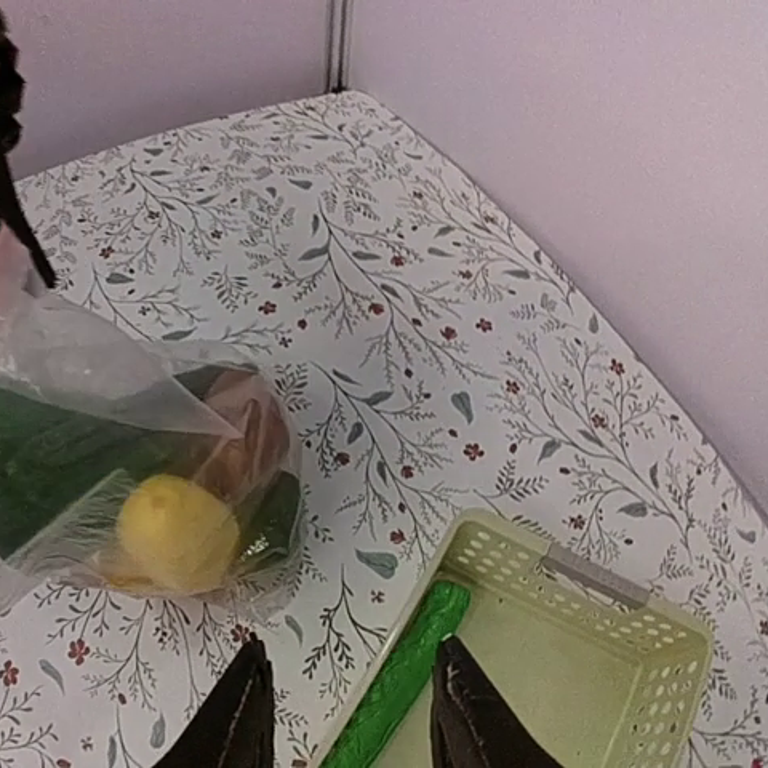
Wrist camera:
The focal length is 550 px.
how far away is the green leaf at (381, 564) from the camera in this shot

38.8 centimetres

how far away is the yellow fruit at (178, 532) from the camera in this shot

26.9 centimetres

Which way should I jog the tool to line it up with the yellow fruit at (178, 532), left or right?

left

How far to the side of the end effector does the green leaf at (381, 564) lie?

right: 2.8 centimetres

